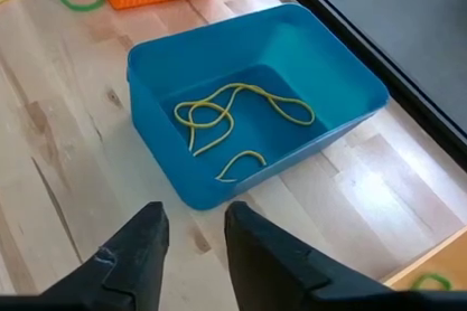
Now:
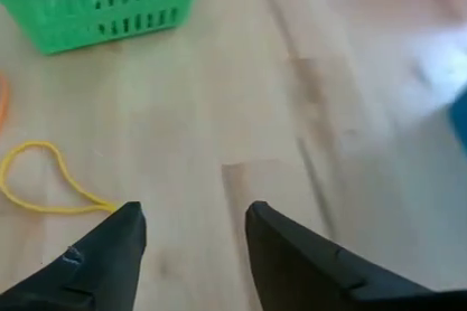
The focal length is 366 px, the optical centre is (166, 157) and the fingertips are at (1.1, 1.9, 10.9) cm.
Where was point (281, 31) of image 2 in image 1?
[14, 86]
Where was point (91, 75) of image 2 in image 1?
out of view
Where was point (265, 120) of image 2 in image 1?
[9, 154]
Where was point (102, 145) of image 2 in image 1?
out of view
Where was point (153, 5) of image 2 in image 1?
out of view
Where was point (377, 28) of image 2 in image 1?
[84, 70]
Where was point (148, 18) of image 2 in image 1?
out of view
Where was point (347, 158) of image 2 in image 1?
[69, 167]
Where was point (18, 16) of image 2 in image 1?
out of view
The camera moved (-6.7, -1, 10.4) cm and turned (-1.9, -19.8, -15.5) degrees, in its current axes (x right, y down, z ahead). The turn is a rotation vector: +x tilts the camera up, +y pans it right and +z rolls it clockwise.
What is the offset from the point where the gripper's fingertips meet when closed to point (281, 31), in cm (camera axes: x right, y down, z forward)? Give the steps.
Match in image 1: (14, 86)
Lens distortion: small
With the camera's turn undone = (14, 86) rotated by (1.9, 19.8, 15.5) degrees = (170, 59)
Disparity in x = 170 - 281 = -111 px
Pixels from centre = 170 - 166 = 4 px
Depth = (focal length × move right - pixels from centre × move ahead) / disparity = (366 × (-6.7) - 4 × 10.4) / (-111) = (-2452.2 - 41.6) / (-111) = -2493.8 / (-111) = 22.5 cm
Right of the camera = (x - centre x) × depth / focal length = (281 - 166) × 22.5 / 366 = 7.1 cm
Down from the camera = (y - centre y) × depth / focal length = (31 - 157) × 22.5 / 366 = -7.7 cm
Offset = (right, down, depth) - fingertips = (7.1, -7.7, 22.5) - (1.1, 1.9, 10.9) = (6.0, -9.6, 11.6) cm
Would closing now pinch that exact spot? no
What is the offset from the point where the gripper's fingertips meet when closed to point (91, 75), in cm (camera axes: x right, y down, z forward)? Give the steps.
Match in image 1: out of view, so can't triangulate
Estimated depth ≈ 20.9 cm
Right of the camera = (x - centre x) × depth / focal length = (91 - 166) × 20.9 / 366 = -4.3 cm
Down from the camera = (y - centre y) × depth / focal length = (75 - 157) × 20.9 / 366 = -4.7 cm
Offset = (right, down, depth) - fingertips = (-4.3, -4.7, 20.9) - (1.1, 1.9, 10.9) = (-5.4, -6.6, 10.0) cm
Would closing now pinch that exact spot? no
